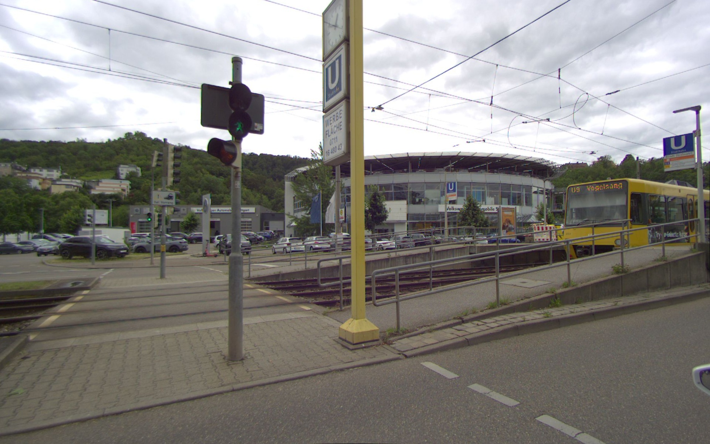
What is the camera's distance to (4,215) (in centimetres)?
5498

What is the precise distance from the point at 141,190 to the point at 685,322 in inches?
573

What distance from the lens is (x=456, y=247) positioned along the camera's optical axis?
17559 millimetres

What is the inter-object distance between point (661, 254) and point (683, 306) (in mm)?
2749

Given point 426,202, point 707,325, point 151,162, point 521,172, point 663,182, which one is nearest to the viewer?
point 707,325

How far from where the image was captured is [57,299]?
9082 millimetres

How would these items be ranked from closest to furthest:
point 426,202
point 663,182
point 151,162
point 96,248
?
point 663,182, point 151,162, point 96,248, point 426,202

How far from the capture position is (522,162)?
2463 inches

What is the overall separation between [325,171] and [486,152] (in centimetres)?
2382

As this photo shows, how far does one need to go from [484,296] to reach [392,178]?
48.5 metres

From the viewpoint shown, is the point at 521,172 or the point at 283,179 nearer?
the point at 521,172

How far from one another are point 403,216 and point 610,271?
43.8m

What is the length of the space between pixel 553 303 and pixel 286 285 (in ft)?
22.4

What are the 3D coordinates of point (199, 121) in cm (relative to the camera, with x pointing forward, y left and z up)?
(427, 186, 116)

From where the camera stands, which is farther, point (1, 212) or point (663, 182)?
point (1, 212)

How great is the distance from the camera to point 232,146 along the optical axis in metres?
4.03

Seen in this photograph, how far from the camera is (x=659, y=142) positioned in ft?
37.1

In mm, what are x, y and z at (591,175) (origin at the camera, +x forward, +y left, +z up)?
(14789, -9482, 1908)

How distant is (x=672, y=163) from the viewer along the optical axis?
36.3ft

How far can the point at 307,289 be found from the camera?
9151 mm

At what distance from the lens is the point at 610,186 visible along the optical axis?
1403 centimetres

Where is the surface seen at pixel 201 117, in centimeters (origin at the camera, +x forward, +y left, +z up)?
(428, 184, 120)

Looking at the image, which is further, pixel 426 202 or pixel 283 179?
pixel 283 179
